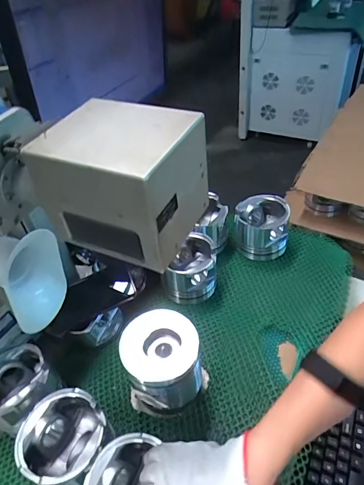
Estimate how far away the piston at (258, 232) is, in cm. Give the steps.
Opposite edges: (262, 194), (262, 261)
Actual size: about 14.2 cm
Size in the image = 261 - 194 = 67 px
Focal length: about 370 px
Depth = focal length * actual size / size in the image = 370 * 14.2 / 67 = 78.4 cm
